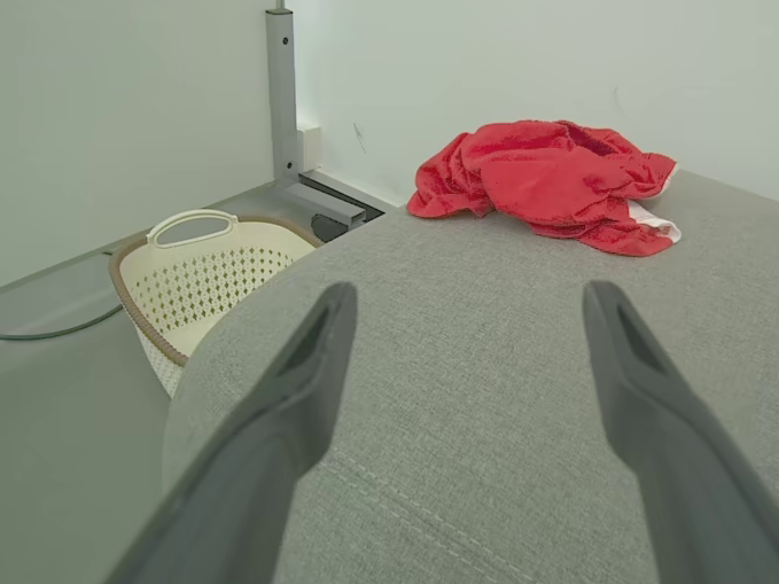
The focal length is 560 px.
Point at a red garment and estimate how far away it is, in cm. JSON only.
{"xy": [561, 172], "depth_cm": 40.1}
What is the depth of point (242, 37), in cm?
88.6
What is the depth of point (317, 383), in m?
0.084
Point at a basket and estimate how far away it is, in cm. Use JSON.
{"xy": [184, 279], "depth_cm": 79.8}
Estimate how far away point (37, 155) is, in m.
0.697
